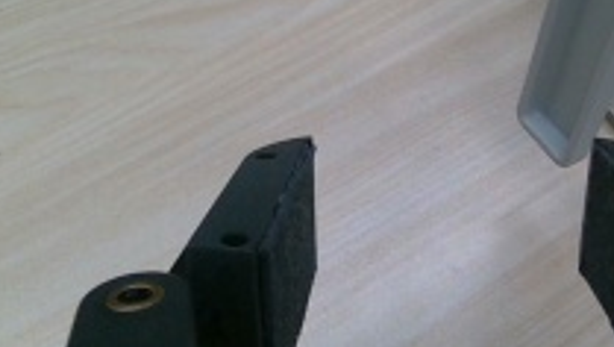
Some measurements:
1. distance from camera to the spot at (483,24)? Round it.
about 9 inches
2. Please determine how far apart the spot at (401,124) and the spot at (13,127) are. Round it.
about 5 inches
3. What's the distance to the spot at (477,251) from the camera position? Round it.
about 7 inches
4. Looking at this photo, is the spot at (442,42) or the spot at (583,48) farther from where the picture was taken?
the spot at (442,42)
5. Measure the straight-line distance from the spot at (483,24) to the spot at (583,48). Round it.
about 4 inches
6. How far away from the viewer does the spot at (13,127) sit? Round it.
about 8 inches
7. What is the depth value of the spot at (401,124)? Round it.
about 8 inches
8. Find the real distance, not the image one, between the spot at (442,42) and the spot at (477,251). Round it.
about 3 inches
